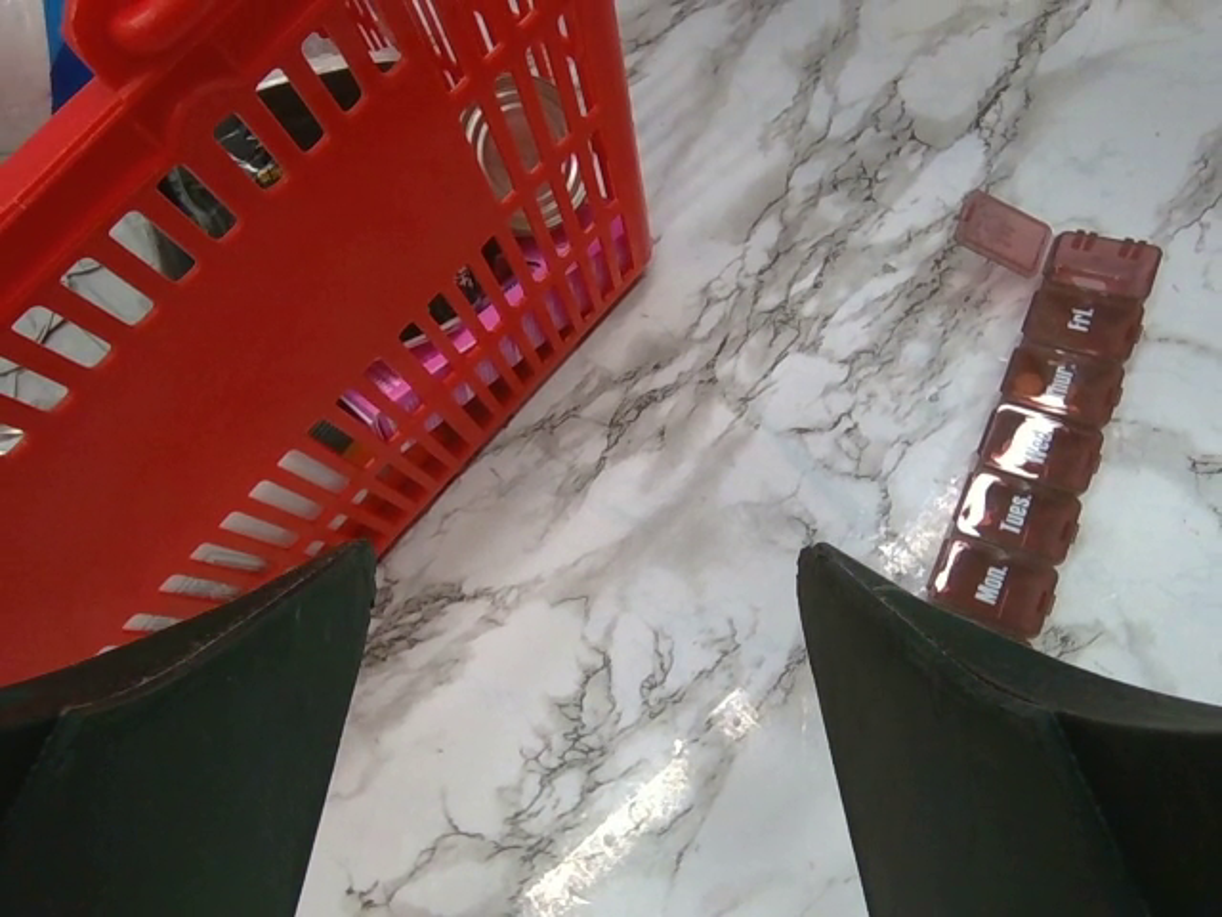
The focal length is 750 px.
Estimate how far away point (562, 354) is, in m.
0.368
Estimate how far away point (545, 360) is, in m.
0.362
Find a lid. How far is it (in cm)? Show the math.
Location: (995, 228)
Edge pixels: (960, 213), (1044, 254)
Size in pixels = sqrt((1044 - 960)^2 + (254 - 213)^2) = 93 px
Actual size ≈ 4.0 cm
Distance = focal length * actual size / size in pixels = 750 * 4.0 / 93 = 32.3 cm
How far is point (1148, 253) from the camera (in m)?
0.297
